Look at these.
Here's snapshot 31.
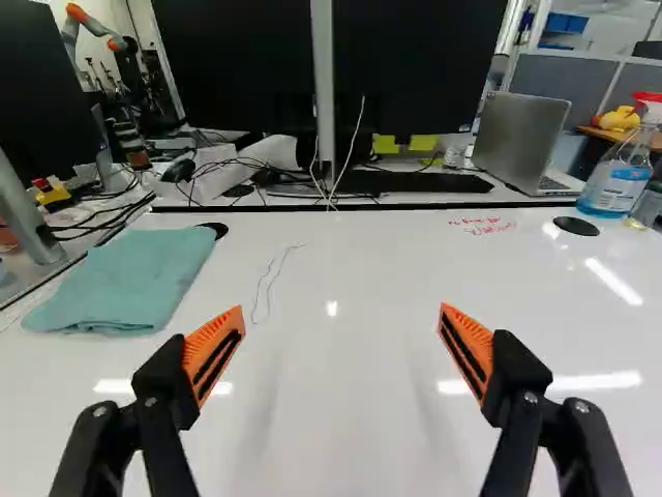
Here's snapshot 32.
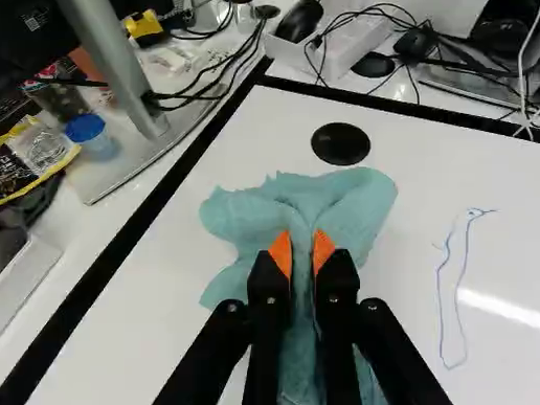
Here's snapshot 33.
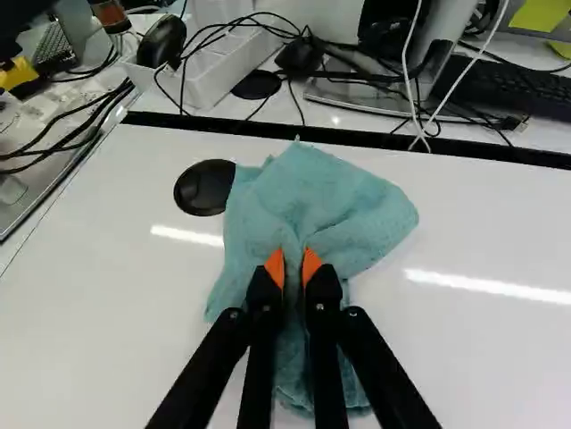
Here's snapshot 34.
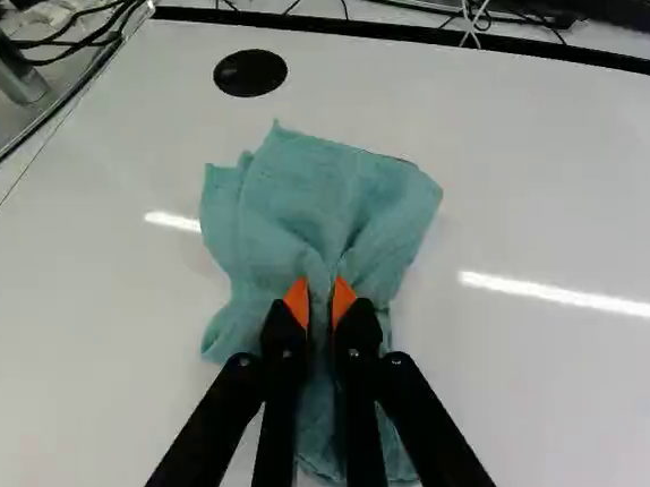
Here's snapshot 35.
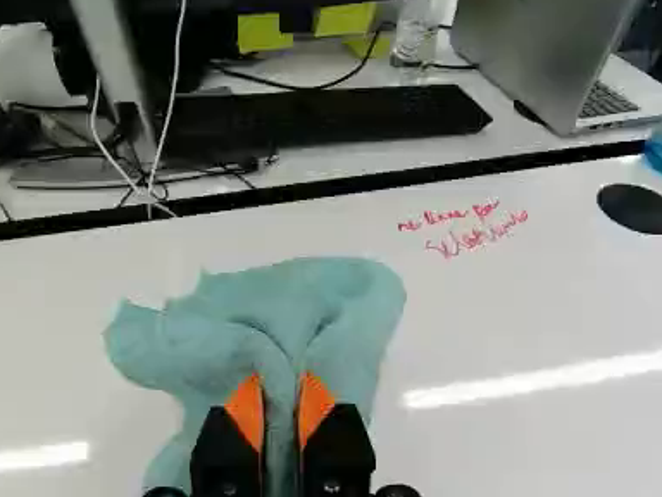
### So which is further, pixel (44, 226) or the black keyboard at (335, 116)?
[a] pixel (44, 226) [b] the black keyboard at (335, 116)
[b]

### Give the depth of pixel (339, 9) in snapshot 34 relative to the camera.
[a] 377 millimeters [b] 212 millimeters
[a]

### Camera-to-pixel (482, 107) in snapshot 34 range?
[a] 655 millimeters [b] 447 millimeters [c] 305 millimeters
[c]

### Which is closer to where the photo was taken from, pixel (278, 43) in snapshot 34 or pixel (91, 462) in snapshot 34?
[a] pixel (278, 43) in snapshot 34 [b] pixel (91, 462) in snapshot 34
[b]

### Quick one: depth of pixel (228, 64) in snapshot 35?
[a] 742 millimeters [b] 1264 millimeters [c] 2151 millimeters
[a]

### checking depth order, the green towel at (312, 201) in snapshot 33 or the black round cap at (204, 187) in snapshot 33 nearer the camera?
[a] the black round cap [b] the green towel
[b]

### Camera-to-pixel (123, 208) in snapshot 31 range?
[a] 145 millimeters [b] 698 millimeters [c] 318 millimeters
[b]

